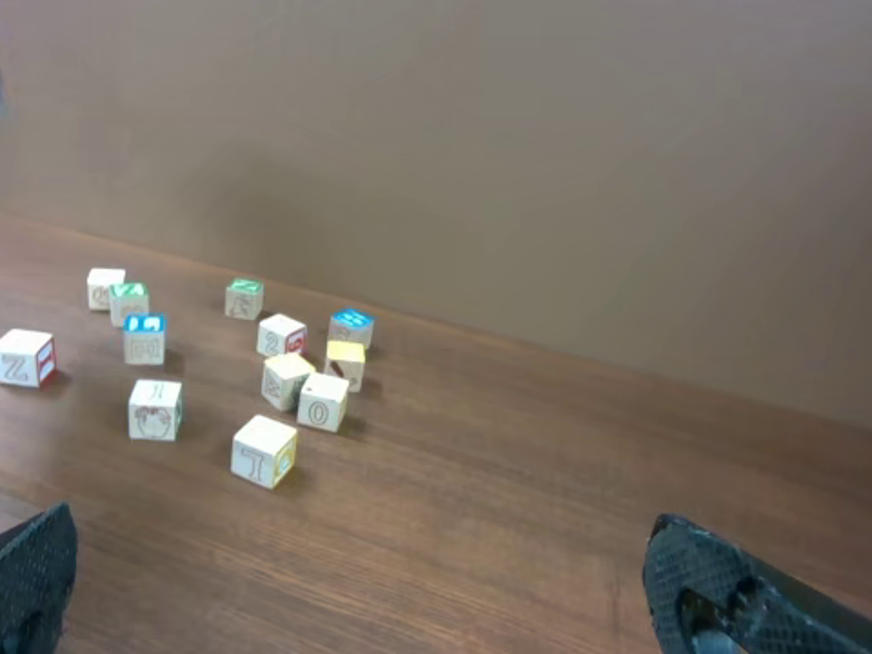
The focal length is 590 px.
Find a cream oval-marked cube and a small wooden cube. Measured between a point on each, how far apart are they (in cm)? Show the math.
Cream oval-marked cube: at (264, 455), depth ≈ 35.6 cm
Small wooden cube: at (155, 400), depth ≈ 38.3 cm
Difference across the image ≈ 8.1 cm
Depth difference = 38.3 - 35.6 = 2.7 cm
Total distance = sqrt(difference across the image^2 + depth difference^2) = sqrt(8.1^2 + 2.7^2) = 8.5 cm
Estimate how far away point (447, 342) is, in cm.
58.8
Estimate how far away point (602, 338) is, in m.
0.60
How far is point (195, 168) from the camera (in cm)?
65.0
